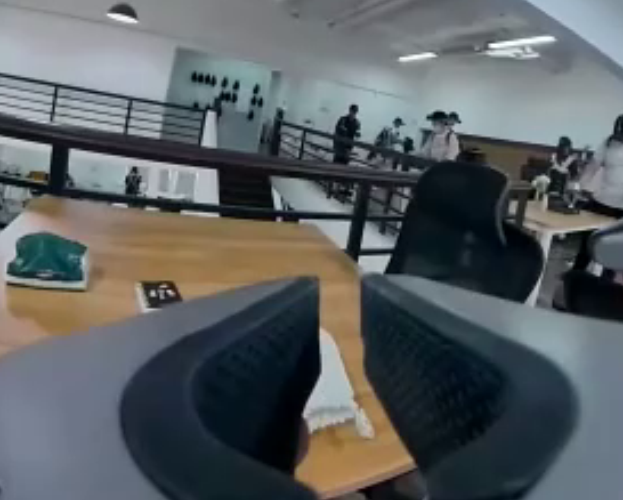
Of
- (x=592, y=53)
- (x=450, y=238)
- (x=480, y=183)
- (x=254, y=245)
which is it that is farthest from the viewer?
(x=592, y=53)

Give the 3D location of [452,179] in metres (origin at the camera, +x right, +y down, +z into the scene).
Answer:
(0.388, -0.177, 0.888)

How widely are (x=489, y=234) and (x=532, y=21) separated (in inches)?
79.70

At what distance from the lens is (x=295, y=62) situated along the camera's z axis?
20.476 ft

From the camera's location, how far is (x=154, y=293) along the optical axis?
2.406 feet

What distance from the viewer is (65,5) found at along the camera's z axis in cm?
429.8

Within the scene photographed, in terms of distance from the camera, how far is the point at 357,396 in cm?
60.1

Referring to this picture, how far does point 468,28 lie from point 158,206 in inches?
238.99

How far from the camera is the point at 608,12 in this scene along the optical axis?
178.4 cm

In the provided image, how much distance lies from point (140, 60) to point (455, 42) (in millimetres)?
6035

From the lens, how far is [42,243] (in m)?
0.627

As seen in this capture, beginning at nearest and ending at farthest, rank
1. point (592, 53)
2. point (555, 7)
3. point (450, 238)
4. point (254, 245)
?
point (450, 238) → point (254, 245) → point (555, 7) → point (592, 53)

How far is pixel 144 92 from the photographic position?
18.893 ft

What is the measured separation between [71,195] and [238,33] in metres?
5.925

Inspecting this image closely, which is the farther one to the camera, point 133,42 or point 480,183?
point 133,42

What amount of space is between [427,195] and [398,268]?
260 millimetres

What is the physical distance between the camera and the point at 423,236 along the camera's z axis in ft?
3.364

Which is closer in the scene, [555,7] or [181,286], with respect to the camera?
[181,286]

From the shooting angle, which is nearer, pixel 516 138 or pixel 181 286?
pixel 181 286

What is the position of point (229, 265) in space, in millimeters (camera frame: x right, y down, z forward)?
(-219, 48, 952)

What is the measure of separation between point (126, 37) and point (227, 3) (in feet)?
6.740

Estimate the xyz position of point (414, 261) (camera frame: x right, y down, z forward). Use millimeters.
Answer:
(308, 44, 1052)

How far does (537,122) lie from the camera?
15.963 ft
